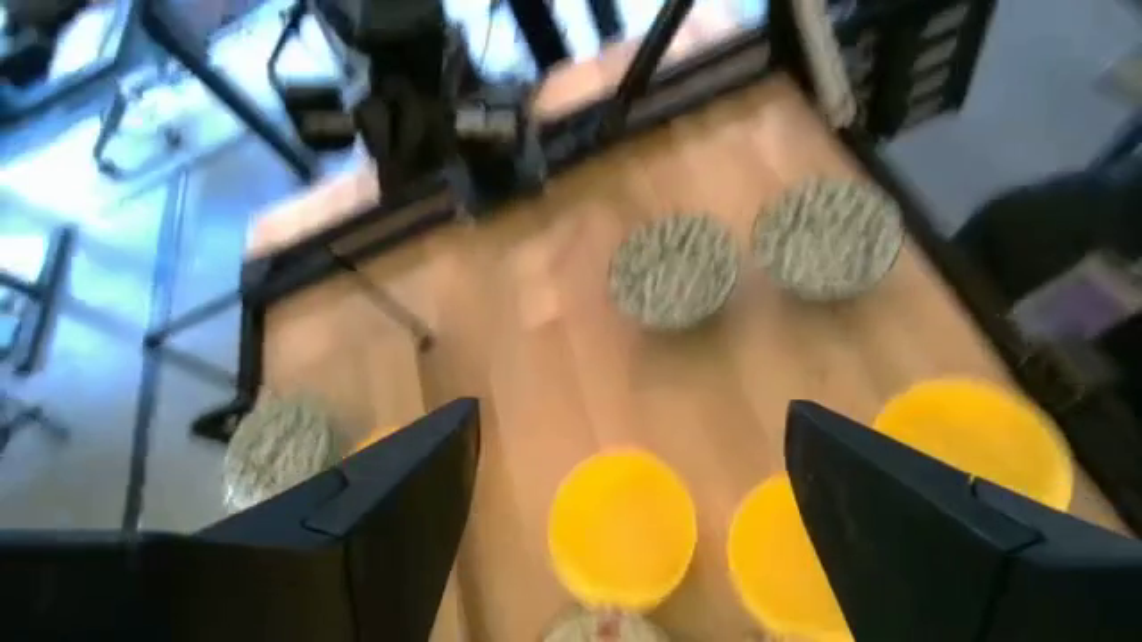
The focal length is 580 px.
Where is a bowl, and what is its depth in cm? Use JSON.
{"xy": [620, 519], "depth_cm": 49.0}
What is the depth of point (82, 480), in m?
1.976
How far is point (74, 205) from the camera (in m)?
2.851
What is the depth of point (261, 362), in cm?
71.4
